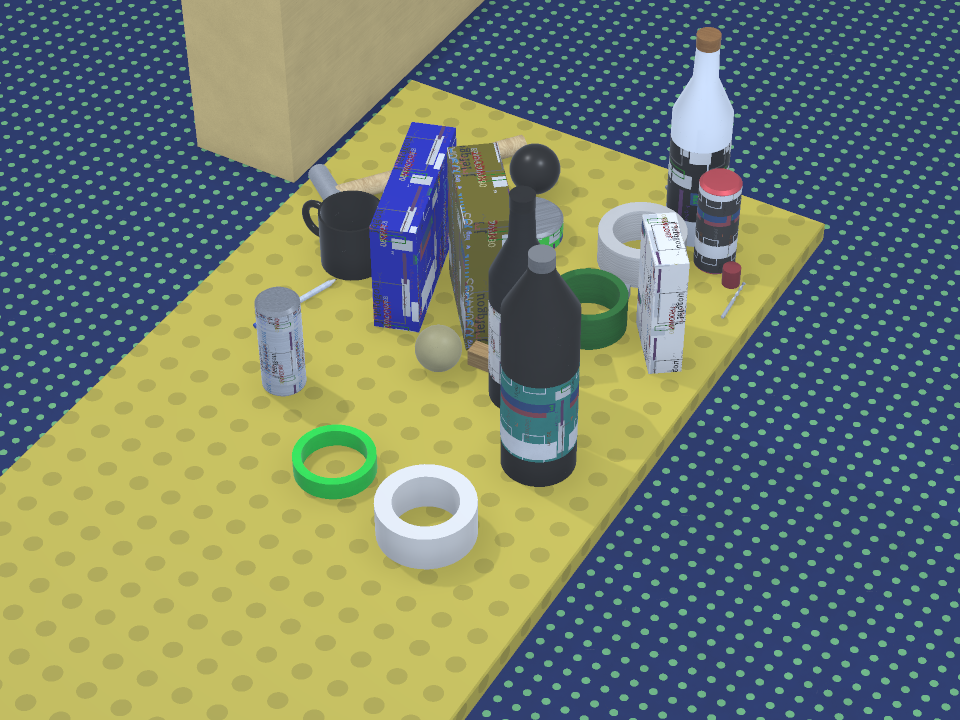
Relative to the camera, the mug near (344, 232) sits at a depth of 9.1 ft.
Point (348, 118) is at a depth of 13.4 ft.
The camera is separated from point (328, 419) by 8.7 ft.
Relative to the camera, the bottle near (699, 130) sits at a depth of 9.1 ft.
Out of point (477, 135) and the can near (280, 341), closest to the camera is the can near (280, 341).
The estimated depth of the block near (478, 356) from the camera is 8.9 ft.
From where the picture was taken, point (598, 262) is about 9.4 ft away.
